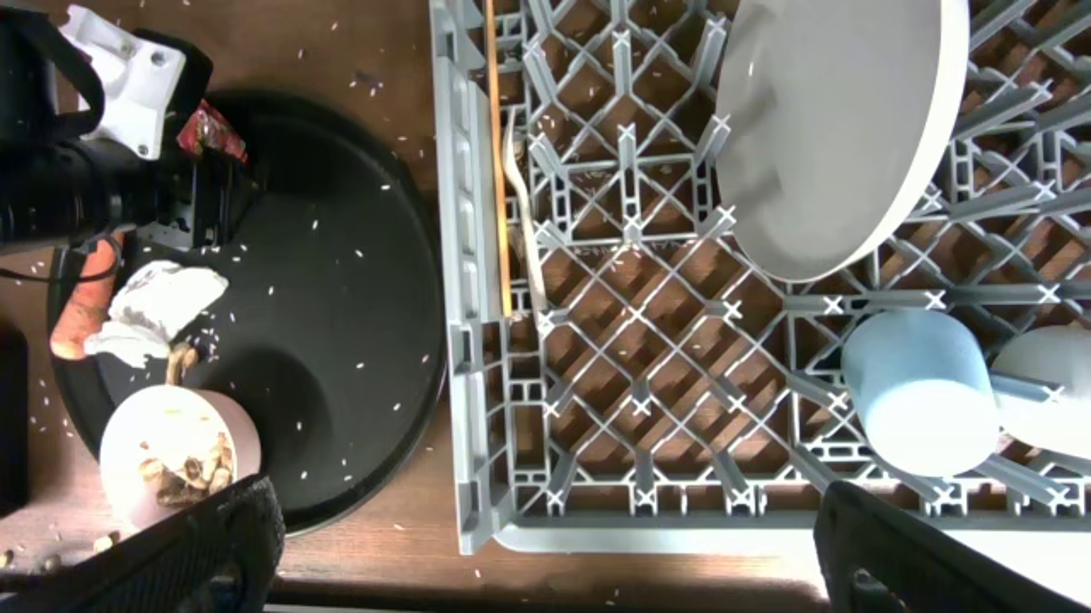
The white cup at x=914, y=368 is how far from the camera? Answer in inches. 11.5 inches.
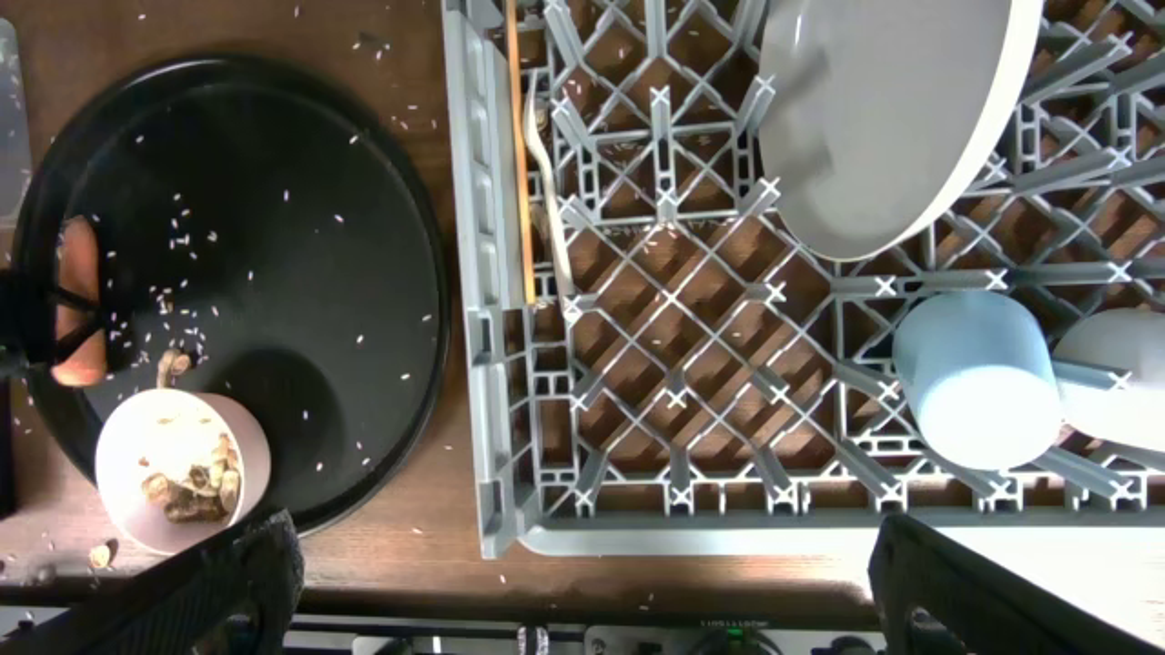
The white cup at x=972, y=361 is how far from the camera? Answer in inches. 11.1 inches.
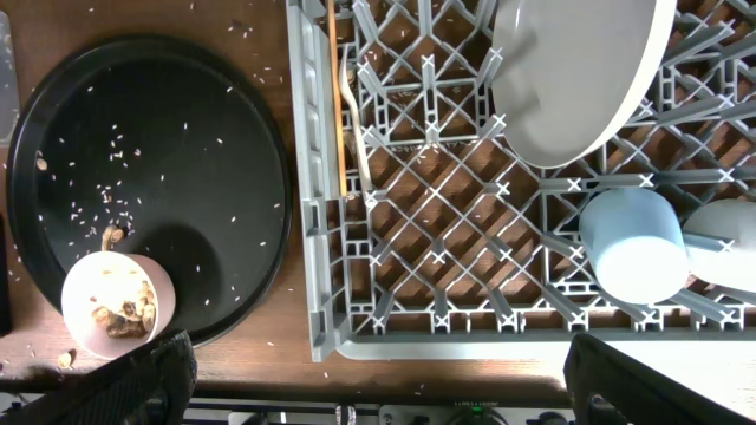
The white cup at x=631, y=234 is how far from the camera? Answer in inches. 11.1 inches.
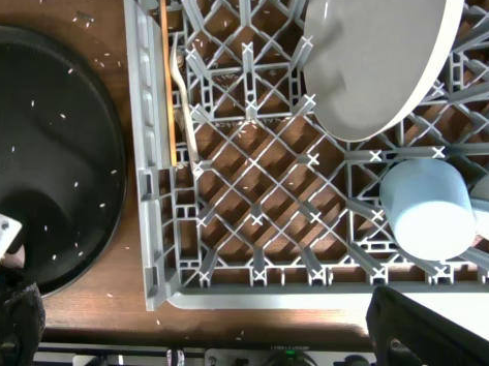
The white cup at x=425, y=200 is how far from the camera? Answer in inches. 11.1 inches.
